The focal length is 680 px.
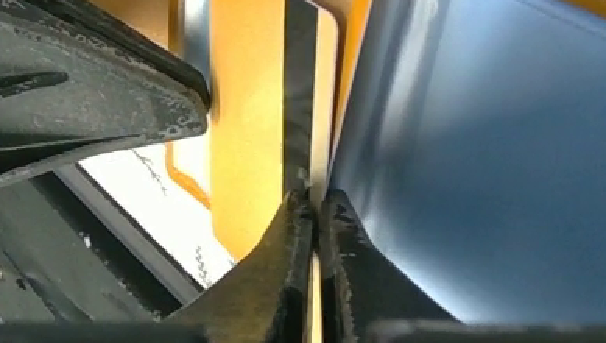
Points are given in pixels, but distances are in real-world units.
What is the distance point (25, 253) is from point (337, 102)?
24.8 centimetres

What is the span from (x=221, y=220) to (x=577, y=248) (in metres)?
0.098

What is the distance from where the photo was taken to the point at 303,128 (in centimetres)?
14.2

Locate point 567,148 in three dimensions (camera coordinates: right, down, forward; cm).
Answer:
(4.2, -0.4, 10.5)

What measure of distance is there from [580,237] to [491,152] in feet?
0.066

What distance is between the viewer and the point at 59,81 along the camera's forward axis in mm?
158

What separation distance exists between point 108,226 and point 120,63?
0.124 m

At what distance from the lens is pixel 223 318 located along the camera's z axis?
81 millimetres

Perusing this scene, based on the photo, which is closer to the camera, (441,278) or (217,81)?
(441,278)

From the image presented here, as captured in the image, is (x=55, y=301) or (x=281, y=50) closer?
(x=281, y=50)

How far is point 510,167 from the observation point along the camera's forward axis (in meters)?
0.114

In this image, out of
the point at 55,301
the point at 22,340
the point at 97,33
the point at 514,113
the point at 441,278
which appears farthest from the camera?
the point at 55,301

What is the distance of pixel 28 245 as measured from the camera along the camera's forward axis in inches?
12.79

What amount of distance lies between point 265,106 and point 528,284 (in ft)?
0.223

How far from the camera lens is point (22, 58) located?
0.506 feet

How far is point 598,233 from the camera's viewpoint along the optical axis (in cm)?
10.6

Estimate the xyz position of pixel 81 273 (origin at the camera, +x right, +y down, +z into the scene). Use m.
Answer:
(-0.093, 0.043, 0.291)

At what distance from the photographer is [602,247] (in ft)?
0.347

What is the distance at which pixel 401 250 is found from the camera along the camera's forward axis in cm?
13.8

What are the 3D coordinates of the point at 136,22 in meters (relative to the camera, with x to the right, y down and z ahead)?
(-0.047, -0.042, 0.189)

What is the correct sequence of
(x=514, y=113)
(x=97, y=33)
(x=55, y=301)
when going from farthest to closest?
(x=55, y=301)
(x=97, y=33)
(x=514, y=113)

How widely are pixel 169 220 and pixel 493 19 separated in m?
0.148

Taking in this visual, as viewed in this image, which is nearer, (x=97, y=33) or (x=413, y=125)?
(x=413, y=125)
